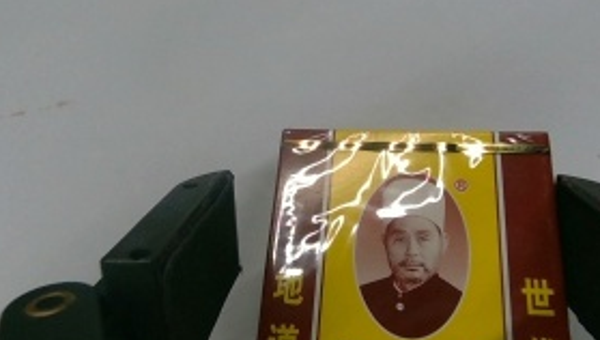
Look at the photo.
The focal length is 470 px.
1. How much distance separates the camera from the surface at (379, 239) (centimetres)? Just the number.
9.3
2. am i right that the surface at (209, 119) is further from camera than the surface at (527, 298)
Yes.
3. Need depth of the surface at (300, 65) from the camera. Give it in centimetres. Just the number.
14.2
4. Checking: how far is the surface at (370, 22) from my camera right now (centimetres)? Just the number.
14.4
